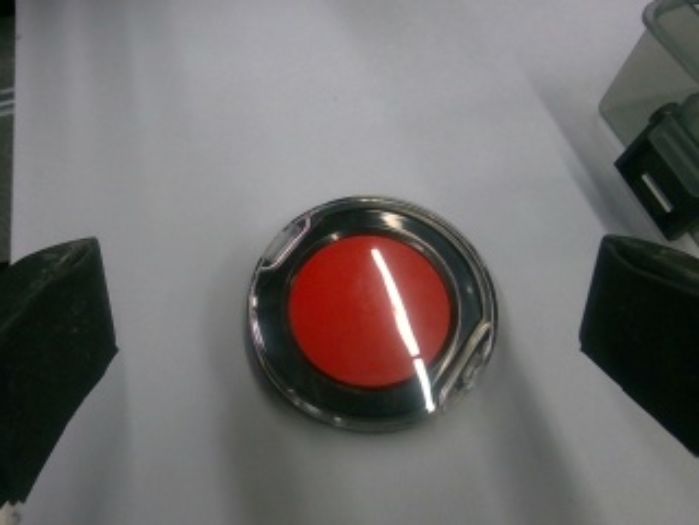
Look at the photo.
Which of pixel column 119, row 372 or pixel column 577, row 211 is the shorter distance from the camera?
Pixel column 119, row 372
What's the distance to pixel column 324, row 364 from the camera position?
~113 millimeters
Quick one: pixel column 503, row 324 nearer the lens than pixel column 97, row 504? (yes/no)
No
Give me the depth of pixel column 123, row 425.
~111 millimeters
